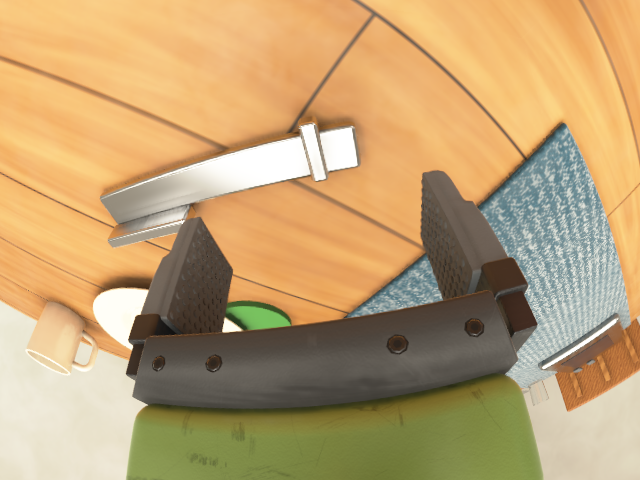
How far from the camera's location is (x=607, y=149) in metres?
0.19

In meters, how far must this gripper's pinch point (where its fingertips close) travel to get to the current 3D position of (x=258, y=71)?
0.11

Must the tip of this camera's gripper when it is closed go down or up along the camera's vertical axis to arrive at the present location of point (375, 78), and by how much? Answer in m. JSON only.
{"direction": "up", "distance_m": 0.095}

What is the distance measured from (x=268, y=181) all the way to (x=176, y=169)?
7.0cm

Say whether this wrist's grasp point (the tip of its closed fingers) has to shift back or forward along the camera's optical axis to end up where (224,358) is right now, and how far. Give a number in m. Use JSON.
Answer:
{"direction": "back", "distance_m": 0.066}

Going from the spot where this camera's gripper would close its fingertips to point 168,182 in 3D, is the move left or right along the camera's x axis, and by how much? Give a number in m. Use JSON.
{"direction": "left", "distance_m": 0.112}

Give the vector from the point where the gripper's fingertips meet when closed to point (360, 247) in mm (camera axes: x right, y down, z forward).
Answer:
(40, 13, 143)

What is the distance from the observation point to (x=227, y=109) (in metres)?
0.18

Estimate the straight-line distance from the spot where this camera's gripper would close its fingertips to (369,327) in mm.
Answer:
73

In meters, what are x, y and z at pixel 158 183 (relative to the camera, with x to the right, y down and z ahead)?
(-0.123, -0.043, 0.201)

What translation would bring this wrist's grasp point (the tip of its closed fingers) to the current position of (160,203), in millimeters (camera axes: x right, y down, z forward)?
(-126, -23, 83)

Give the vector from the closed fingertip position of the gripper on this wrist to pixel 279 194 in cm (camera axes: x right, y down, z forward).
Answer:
(-2.9, -2.9, 9.7)

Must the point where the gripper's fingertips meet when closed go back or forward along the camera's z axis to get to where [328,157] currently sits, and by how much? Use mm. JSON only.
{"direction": "forward", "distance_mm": 65}

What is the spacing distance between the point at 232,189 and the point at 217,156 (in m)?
0.03

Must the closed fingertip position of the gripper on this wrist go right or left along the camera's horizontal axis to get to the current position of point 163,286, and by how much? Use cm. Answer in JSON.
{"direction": "left", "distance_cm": 5.4}

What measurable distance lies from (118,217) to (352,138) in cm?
20.7

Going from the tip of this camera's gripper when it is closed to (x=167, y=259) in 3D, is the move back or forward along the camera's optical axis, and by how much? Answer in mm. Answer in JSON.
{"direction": "back", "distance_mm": 25}

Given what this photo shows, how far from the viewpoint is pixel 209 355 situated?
0.218 feet

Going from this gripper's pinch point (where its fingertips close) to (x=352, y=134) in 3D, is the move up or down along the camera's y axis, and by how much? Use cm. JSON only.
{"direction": "up", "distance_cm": 6.2}

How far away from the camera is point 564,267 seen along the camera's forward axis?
31.0 cm
